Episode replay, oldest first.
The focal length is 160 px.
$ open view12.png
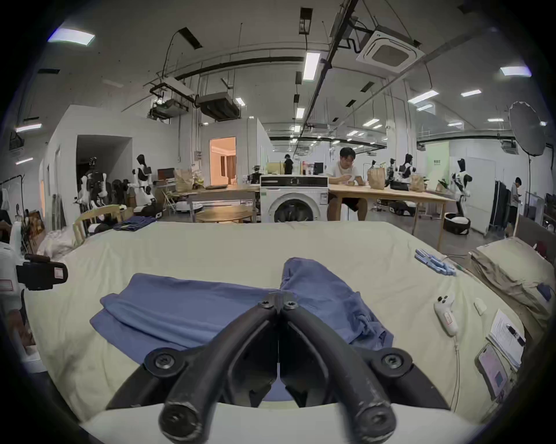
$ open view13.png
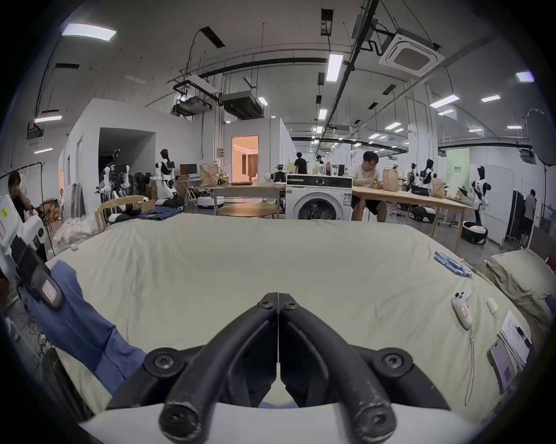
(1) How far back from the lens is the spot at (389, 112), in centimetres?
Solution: 532.8
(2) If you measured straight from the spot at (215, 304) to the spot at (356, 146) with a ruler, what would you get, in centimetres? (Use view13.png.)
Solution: 852.1
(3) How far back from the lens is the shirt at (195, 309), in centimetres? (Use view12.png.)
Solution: 31.4
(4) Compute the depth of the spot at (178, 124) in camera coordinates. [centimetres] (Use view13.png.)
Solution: 438.0
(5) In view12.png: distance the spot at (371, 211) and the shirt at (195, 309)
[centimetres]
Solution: 441.8
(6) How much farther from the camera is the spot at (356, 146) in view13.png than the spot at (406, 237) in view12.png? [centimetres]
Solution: 610.8
